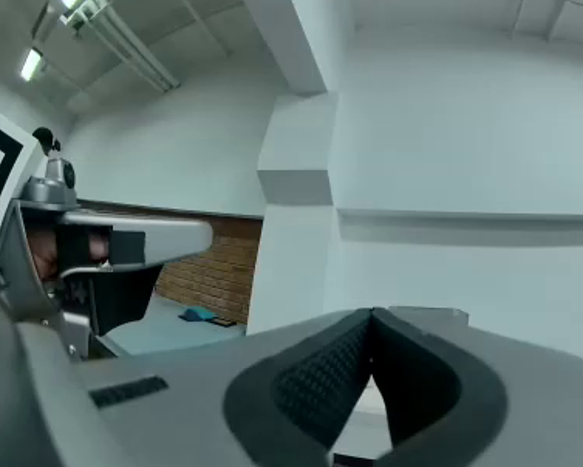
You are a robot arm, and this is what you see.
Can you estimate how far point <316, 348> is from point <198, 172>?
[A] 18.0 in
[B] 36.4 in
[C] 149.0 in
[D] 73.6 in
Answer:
[D]
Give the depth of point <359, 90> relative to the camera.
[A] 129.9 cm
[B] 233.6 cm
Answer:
[A]
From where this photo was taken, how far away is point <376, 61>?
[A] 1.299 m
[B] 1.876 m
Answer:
[A]
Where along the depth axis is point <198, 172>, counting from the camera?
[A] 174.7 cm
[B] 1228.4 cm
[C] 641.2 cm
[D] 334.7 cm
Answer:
[A]
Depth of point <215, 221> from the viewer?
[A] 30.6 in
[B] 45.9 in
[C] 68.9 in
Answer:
[C]
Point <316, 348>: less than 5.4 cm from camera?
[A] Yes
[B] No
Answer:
[B]
